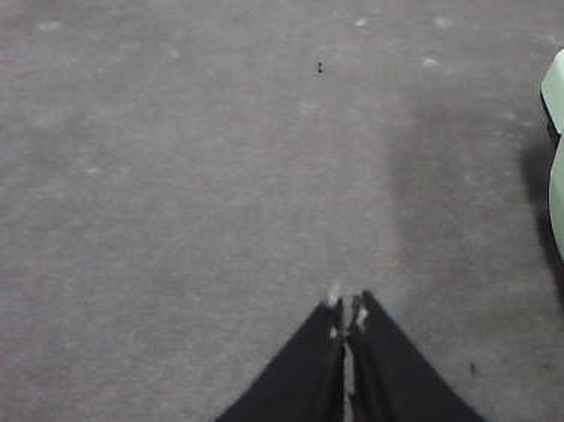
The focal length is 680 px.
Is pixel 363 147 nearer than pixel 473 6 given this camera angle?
Yes

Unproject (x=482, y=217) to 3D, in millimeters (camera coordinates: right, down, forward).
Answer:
(97, 3, 324)

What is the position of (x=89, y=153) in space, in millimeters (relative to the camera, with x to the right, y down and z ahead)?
(-105, -32, 387)

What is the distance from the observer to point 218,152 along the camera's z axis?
381 millimetres

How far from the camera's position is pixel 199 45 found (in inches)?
19.44

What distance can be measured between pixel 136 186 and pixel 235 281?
0.298 feet

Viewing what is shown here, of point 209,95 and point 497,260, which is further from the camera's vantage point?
point 209,95

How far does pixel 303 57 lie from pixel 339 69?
1.20 inches

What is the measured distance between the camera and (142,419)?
25.2cm

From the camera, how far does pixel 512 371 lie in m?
0.253

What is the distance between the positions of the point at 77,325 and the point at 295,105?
192 mm

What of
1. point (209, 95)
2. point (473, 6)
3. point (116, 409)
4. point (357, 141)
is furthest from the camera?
point (473, 6)

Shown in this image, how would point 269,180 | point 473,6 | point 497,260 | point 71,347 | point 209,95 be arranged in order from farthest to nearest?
point 473,6
point 209,95
point 269,180
point 497,260
point 71,347

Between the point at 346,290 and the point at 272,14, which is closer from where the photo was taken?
the point at 346,290

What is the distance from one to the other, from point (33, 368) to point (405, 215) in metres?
0.171

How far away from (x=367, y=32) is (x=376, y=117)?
0.416ft

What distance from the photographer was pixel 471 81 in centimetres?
43.2

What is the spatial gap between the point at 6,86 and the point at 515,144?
0.321m

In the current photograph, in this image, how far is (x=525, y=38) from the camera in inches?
18.82

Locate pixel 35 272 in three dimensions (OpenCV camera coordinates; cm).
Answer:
(-10.7, 2.6, 31.5)

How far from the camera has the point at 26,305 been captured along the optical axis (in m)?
0.299

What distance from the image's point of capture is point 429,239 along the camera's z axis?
1.031 feet

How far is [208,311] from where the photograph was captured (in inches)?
11.39
